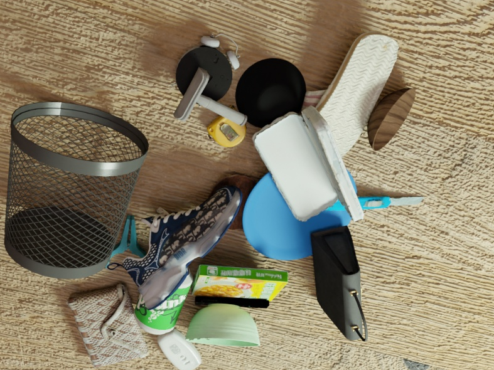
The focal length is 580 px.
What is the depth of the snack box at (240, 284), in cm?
112.1
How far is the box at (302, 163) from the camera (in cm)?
97.0
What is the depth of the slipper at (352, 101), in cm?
98.5
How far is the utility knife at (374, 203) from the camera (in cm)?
108.6
